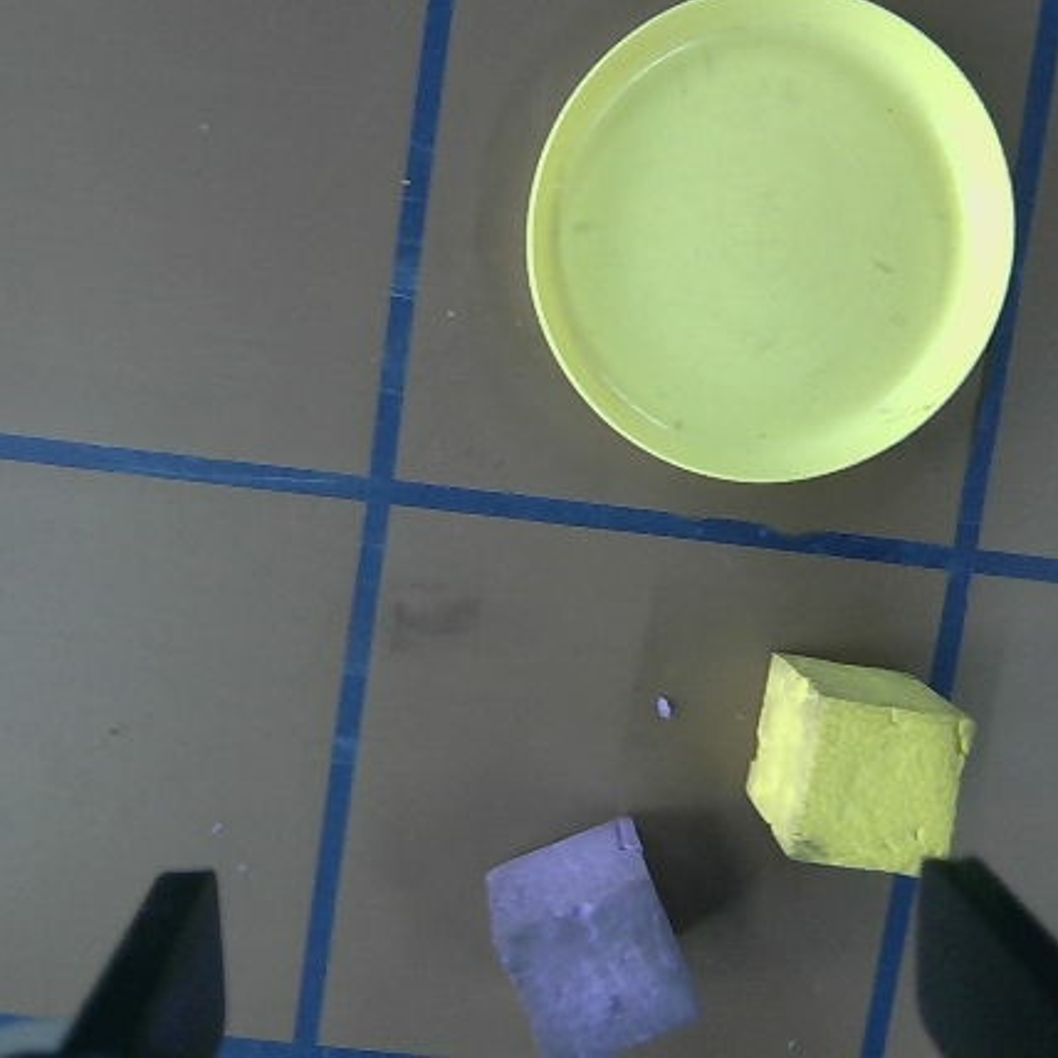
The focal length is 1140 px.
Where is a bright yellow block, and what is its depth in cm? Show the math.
Position in the image: (861, 750)
Endpoints: (756, 748), (958, 787)
Apparent size = sqrt((958 - 756)**2 + (787 - 748)**2) = 206 px
Physical size ~ 7.7 cm
Distance from the camera = focal length * physical size / apparent size = 1140 * 7.7 / 206 = 42.6 cm
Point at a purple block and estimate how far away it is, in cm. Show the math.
Position in the image: (587, 947)
Endpoints: (512, 975), (665, 919)
Apparent size = sqrt((665 - 512)**2 + (975 - 919)**2) = 163 px
Physical size ~ 6.0 cm
Distance from the camera = focal length * physical size / apparent size = 1140 * 6.0 / 163 = 42.0 cm
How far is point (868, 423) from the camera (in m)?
0.448
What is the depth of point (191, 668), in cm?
45.8
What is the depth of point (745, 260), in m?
0.447
